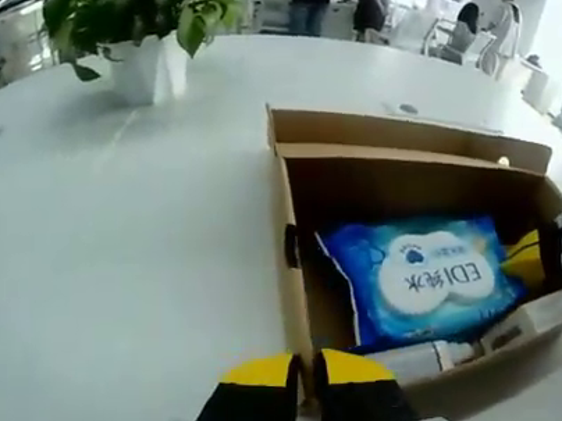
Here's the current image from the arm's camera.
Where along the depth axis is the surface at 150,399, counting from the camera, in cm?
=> 15.8
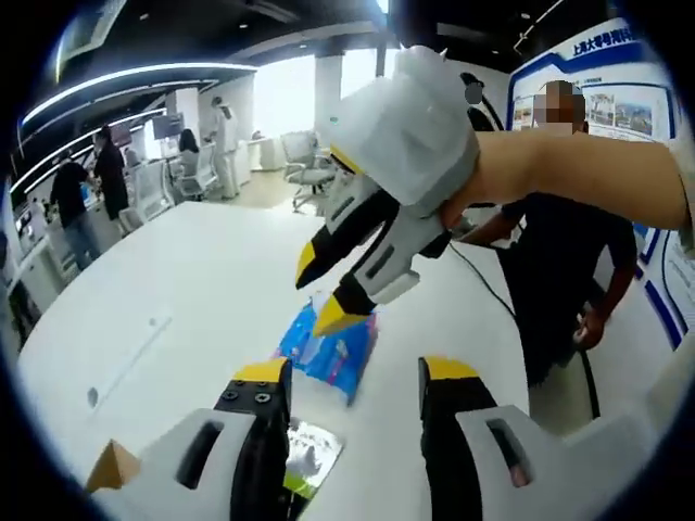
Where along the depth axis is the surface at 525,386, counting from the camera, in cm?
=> 21.6
